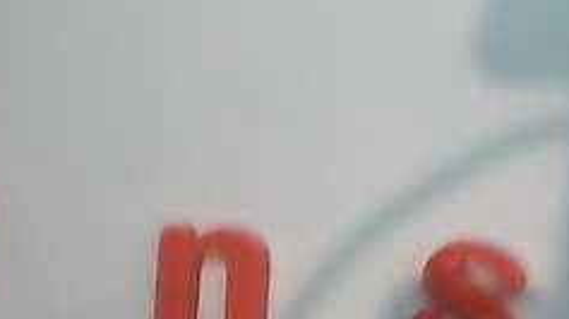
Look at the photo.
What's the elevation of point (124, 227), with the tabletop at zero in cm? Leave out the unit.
0.0

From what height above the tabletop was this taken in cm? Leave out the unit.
20.9

